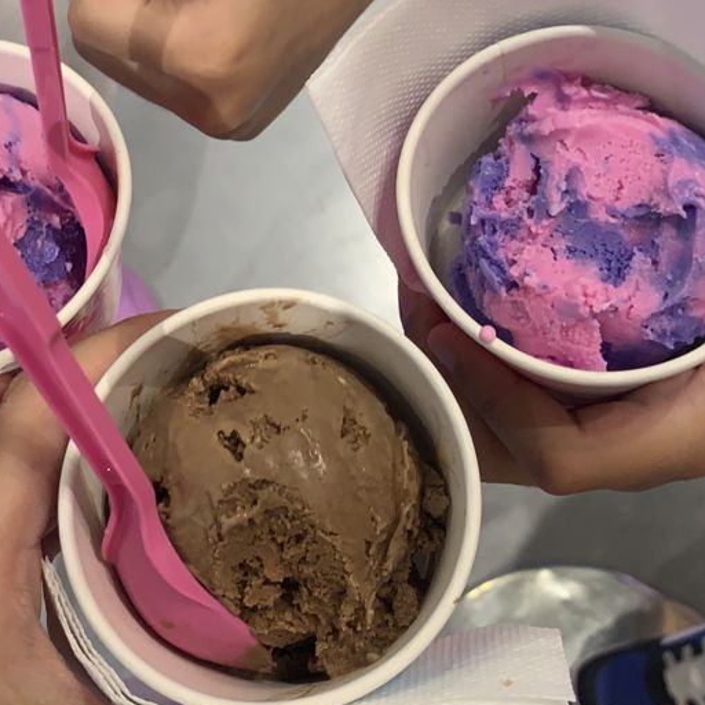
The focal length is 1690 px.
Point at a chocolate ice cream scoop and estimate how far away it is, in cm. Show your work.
Position in the image: (296, 500)
Opposite edges: (207, 362), (388, 646)
Size in pixels = √((388 − 207)² + (646 − 362)²) = 337 px
Real size ≈ 7.2 cm
Depth = focal length × real size ÷ size in pixels = 1690 × 7.2 ÷ 337 = 36.1 cm
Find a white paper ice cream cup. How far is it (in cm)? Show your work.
Position in the image: (142, 393)
Opposite edges: (152, 687), (371, 317)
Size in pixels = √((371 − 152)² + (687 − 317)²) = 430 px
Real size ≈ 9.1 cm
Depth = focal length × real size ÷ size in pixels = 1690 × 9.1 ÷ 430 = 35.8 cm
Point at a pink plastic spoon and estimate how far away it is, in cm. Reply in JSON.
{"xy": [84, 428], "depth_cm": 32.6}
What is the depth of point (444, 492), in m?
0.369
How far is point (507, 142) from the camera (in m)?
0.424
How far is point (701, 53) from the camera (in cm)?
40.9
